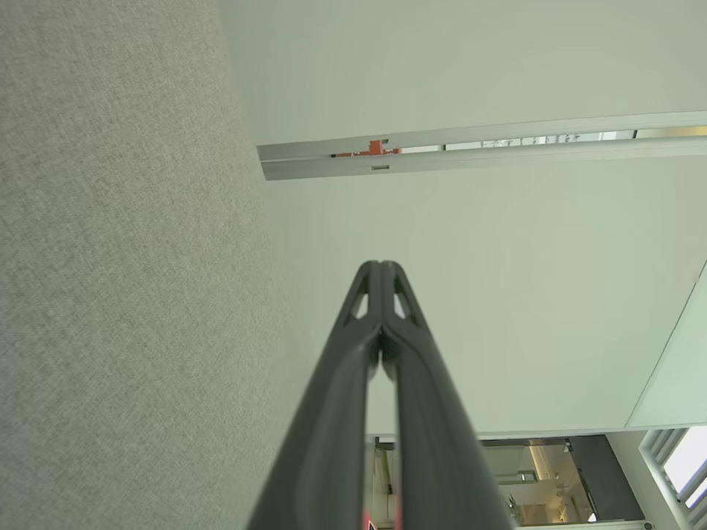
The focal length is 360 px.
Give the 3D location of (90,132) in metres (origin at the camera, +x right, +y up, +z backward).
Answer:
(-0.130, 0.065, -0.176)

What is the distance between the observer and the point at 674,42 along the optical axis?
0.55m

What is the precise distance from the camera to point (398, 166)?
72.5cm

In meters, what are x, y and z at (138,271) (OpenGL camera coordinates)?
(-0.121, -0.004, -0.204)

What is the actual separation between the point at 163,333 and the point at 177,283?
33 mm

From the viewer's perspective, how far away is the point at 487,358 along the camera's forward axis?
100.2 cm

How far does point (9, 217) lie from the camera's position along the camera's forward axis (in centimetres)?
14.2

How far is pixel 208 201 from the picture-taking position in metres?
0.28

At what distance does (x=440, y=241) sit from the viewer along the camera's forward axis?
31.85 inches

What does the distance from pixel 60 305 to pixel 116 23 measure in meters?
0.15

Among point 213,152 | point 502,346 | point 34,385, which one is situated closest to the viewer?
point 34,385

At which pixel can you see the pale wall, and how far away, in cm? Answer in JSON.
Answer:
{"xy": [523, 295], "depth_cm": 87.3}

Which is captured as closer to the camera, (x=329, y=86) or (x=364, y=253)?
(x=329, y=86)

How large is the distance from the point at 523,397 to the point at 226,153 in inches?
43.76

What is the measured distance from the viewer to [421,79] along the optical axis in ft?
2.07

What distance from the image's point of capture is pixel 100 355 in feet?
0.59

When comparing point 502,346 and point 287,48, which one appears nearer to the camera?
point 287,48

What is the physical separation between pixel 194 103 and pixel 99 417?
8.46 inches
